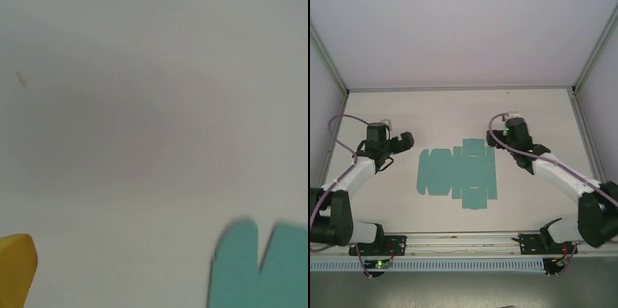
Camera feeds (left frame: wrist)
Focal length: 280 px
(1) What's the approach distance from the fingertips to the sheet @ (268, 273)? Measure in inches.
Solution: 3.1
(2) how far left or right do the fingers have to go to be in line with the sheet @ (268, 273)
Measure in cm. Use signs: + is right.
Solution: 6.9
